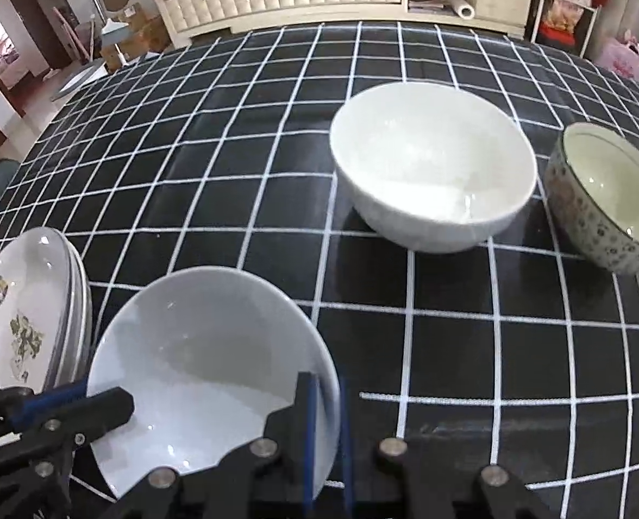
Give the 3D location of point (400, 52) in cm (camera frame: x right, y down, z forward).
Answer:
(8.7, -23.3, 31.1)

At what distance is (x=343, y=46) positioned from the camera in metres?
0.328

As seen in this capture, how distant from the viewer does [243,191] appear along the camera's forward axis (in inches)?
9.02

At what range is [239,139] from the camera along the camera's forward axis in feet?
0.853

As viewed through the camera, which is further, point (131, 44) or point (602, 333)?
point (131, 44)

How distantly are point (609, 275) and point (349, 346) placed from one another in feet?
0.616

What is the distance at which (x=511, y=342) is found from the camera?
0.507 feet

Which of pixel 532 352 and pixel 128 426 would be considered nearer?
pixel 128 426

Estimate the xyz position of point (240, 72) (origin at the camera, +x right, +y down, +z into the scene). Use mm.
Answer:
(-88, -213, 324)

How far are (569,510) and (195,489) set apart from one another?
18.6cm

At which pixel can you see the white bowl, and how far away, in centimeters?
(433,167), 20.1 centimeters

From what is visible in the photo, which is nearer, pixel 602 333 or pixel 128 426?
pixel 128 426

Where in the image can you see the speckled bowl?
(612, 200)

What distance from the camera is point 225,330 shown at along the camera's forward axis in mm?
142

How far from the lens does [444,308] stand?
170 millimetres

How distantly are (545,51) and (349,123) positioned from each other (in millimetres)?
403

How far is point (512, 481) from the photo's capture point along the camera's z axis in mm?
54

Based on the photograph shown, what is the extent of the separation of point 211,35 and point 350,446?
186.8cm

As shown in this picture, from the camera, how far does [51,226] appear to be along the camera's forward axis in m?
0.257
